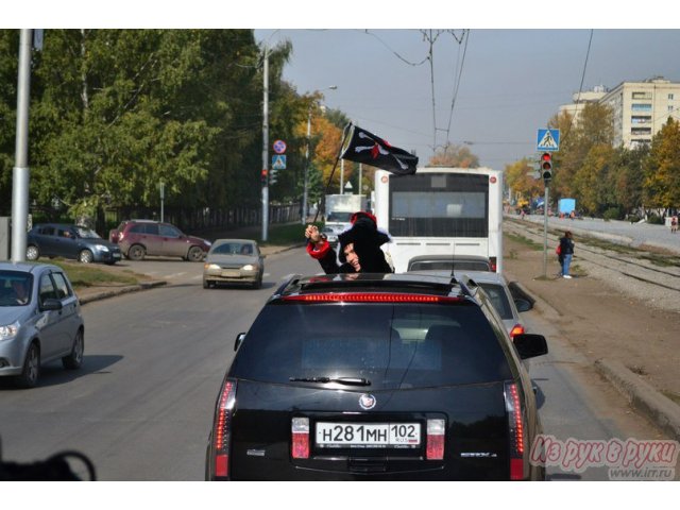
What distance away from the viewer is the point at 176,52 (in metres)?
46.0

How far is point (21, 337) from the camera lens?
39.8ft

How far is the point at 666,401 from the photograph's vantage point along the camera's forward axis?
10.5 meters

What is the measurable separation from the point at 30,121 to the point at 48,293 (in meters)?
34.3

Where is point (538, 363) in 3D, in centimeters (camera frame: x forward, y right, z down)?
(1516, 287, 158)

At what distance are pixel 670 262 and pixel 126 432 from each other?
39.3m

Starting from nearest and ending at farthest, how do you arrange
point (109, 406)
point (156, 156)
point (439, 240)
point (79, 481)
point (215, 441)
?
point (215, 441)
point (79, 481)
point (109, 406)
point (439, 240)
point (156, 156)

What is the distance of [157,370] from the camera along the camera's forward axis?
13.9 m

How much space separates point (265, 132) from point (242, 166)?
6988 mm

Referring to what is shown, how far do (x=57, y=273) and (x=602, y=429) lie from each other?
7842 mm

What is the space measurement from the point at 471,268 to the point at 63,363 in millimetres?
6359

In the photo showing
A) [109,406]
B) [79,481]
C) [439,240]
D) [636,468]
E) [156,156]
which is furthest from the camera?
[156,156]

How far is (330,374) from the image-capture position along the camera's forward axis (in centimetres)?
491

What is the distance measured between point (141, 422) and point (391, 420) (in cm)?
560

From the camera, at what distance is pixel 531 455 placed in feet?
16.3

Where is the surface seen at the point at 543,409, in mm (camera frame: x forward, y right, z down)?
(10938, 2124, 1614)

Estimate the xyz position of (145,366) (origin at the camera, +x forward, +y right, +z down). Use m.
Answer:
(14.36, -2.67, 1.52)

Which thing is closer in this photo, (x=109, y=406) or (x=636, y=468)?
(x=636, y=468)

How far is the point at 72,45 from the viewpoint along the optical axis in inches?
1793

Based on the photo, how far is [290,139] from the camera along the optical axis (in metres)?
68.4

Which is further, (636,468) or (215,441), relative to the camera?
(636,468)

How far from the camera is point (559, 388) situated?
1270cm

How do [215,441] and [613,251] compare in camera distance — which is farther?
[613,251]
